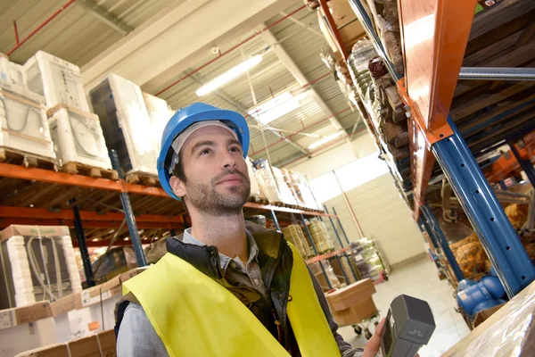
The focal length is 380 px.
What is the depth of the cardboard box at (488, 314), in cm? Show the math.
Edges: (472, 328), (503, 303)
Actual span: about 38.0 cm
Span in the image = sqrt((503 - 472)^2 + (328 - 303)^2) = 40 px
Depth = focal length * actual span / span in the image = 380 * 38.0 / 40 = 361.0 cm
